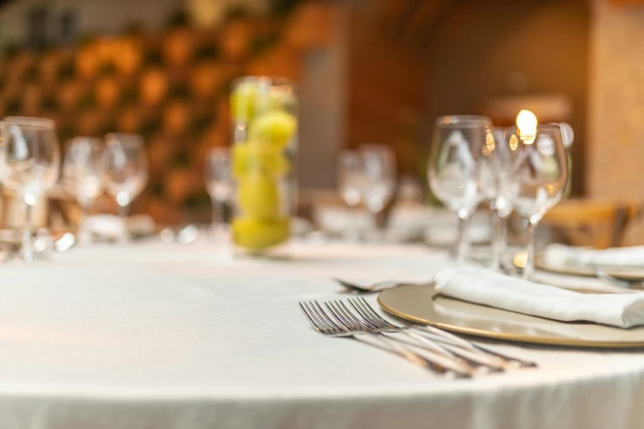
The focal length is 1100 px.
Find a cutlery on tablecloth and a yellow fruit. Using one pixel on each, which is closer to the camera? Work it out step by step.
Cutlery on tablecloth: pixel (441, 335), depth ~ 106.8 cm
Yellow fruit: pixel (260, 232), depth ~ 170.6 cm
Comparison: 106.8 < 170.6
Answer: cutlery on tablecloth
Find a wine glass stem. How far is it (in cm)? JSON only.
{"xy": [530, 252], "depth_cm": 139.0}
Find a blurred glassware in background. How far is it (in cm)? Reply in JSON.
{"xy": [535, 177], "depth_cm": 134.1}
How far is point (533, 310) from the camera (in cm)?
112.0
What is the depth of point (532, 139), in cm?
132.6
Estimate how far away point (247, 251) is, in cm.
172.1
